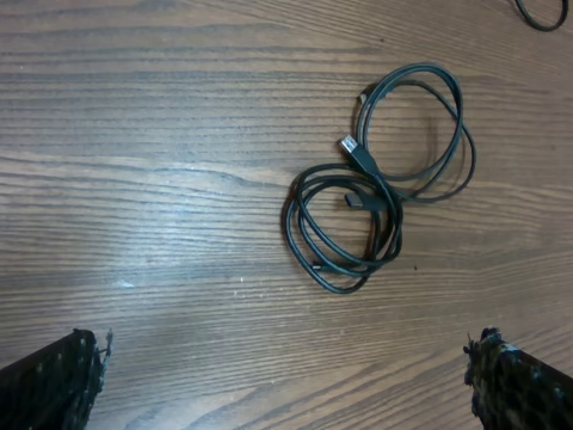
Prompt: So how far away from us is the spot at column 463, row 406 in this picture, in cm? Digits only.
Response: 36.5

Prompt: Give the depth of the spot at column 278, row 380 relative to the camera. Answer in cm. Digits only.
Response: 28.9

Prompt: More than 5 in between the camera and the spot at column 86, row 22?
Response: yes

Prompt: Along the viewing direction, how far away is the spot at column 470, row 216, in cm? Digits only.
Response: 39.1

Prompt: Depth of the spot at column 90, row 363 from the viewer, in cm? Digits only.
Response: 9.2

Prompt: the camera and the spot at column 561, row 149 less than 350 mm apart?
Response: no

